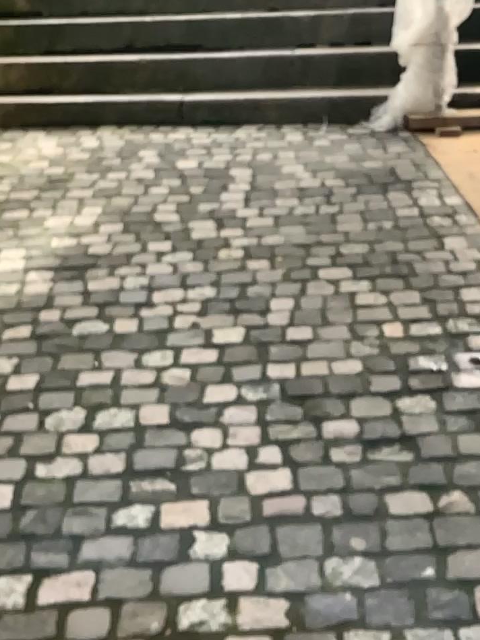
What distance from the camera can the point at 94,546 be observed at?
214cm

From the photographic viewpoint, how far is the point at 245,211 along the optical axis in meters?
3.83

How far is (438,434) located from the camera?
2.43 meters

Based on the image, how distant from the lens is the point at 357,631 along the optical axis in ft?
6.11

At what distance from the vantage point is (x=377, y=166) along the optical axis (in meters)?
4.24

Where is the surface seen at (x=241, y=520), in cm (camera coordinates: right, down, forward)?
(0, 40, 218)

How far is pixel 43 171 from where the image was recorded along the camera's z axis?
4.40 m

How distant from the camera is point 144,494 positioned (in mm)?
2287

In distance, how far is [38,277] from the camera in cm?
339

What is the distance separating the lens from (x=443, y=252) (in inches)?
134

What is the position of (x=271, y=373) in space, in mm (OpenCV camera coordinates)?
(79, 135, 2733)

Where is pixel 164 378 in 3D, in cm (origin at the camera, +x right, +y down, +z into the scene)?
(-19, 15, 274)
